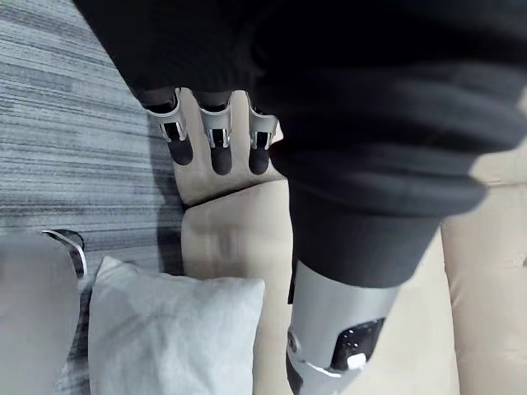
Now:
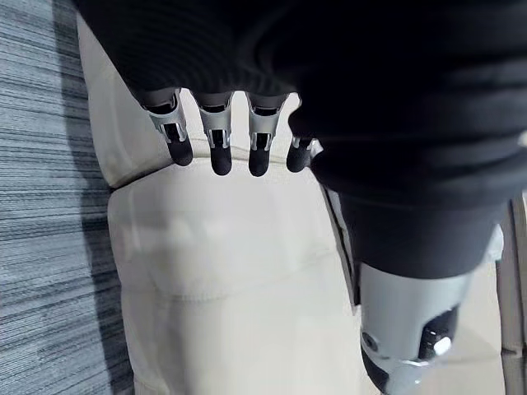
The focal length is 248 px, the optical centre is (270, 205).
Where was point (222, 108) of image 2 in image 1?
on the gripper
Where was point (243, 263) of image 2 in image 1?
hidden
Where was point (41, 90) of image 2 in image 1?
[130, 113]
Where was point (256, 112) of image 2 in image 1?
on the gripper
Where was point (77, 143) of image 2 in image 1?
[158, 162]
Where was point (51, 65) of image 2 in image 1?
hidden
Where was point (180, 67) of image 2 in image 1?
on the gripper
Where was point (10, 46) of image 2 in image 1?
[105, 76]
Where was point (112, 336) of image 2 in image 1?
hidden
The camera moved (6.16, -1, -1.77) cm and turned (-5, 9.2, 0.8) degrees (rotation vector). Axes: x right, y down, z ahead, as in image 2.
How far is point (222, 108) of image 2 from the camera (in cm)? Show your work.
Same point in image 1: it moves with the camera, so can't triangulate
Depth by eye ≈ 13.8 cm
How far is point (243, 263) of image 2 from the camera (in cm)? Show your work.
Same point in image 1: hidden, so can't triangulate
Depth by eye ≈ 37.7 cm
